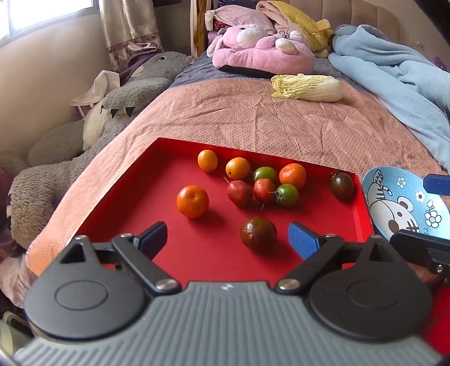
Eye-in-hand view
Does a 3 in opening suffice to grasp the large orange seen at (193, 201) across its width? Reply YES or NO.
YES
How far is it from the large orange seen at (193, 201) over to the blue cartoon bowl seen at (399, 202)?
About 34.4 cm.
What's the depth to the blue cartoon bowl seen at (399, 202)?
Somewhere near 27.4 cm.
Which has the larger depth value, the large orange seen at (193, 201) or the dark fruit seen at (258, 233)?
That would be the large orange.
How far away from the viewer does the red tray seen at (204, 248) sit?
Close to 22.6 cm.
